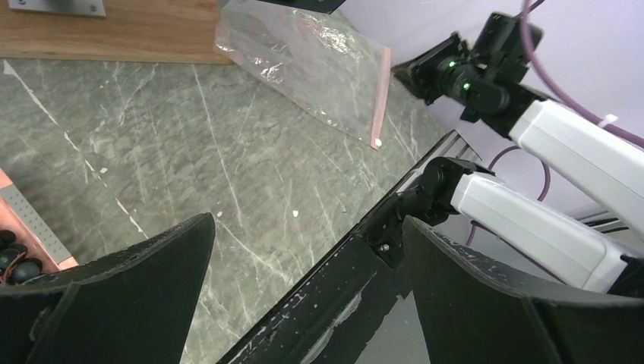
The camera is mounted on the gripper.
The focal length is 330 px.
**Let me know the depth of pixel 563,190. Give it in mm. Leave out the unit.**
655

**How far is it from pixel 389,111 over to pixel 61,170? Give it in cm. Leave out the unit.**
54.4

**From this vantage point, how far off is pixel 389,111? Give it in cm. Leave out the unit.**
66.6

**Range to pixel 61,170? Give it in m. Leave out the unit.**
0.364

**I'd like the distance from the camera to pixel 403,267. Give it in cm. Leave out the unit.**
51.2

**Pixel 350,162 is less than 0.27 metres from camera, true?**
no

